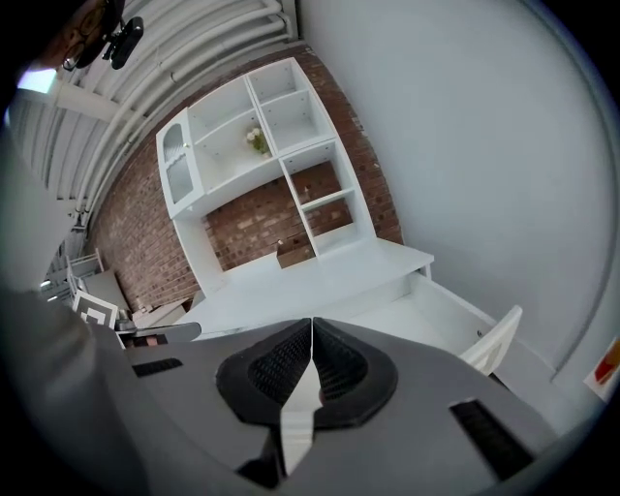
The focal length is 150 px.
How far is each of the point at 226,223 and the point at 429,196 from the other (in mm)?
1244

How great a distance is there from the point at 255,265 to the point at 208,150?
790mm

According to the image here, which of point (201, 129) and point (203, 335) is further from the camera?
point (201, 129)

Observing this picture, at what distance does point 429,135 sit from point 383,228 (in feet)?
2.075

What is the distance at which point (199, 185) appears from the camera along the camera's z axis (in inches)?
23.68

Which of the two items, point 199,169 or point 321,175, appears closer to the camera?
point 199,169

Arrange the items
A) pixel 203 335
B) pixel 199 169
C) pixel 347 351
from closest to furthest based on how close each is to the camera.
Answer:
pixel 347 351 → pixel 203 335 → pixel 199 169

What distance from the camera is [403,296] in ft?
1.266

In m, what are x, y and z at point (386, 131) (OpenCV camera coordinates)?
(0.415, -0.647, 0.642)

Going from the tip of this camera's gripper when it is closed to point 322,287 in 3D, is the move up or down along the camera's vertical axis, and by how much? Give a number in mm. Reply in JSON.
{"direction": "down", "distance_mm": 58}

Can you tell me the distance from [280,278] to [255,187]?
592 millimetres

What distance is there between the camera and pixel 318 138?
1.892 ft

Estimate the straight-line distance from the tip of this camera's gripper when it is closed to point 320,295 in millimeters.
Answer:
253

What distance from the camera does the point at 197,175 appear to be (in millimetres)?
592

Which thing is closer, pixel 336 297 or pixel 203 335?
pixel 336 297

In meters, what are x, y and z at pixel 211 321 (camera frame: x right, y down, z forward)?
(-0.344, 0.256, 0.414)

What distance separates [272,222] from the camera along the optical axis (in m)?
0.955

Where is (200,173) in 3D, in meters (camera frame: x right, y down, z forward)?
(-0.576, -0.375, 0.600)

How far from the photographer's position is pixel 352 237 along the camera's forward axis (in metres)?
0.794

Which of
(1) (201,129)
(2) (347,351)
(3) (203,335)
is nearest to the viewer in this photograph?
(2) (347,351)

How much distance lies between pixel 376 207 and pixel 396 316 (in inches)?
30.38

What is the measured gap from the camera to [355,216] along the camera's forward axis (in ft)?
2.567

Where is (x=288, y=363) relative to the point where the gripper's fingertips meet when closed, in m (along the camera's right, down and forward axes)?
(-0.007, 0.017, -0.033)

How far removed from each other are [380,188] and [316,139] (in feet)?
1.821

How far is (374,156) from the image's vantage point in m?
0.862

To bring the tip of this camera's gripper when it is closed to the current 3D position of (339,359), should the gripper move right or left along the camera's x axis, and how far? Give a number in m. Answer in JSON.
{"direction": "right", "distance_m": 0.023}

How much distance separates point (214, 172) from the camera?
0.734m
